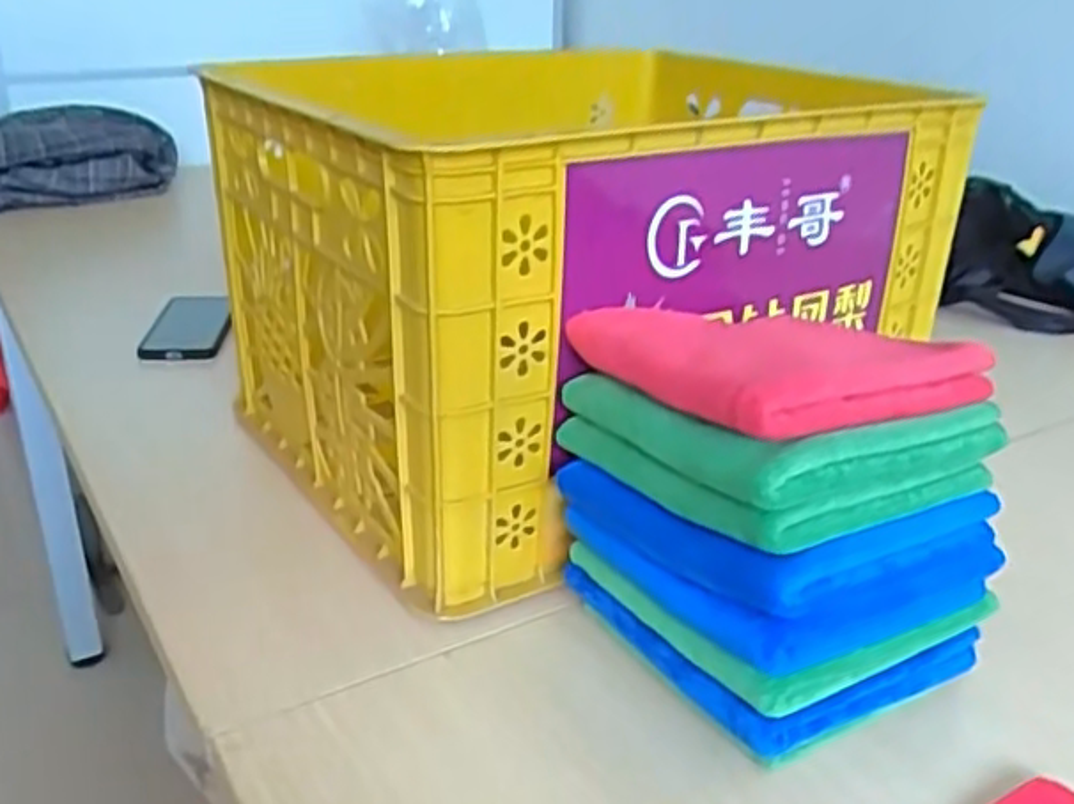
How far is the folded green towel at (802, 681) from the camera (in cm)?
56.3
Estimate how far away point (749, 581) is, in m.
0.530
